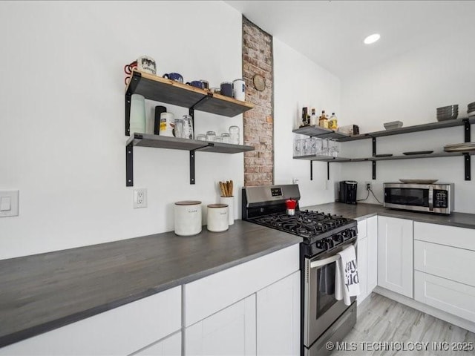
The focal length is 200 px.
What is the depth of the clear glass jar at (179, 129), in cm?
134.5
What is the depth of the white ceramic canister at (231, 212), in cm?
157.3
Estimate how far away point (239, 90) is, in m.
1.490
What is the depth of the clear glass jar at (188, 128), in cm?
134.3
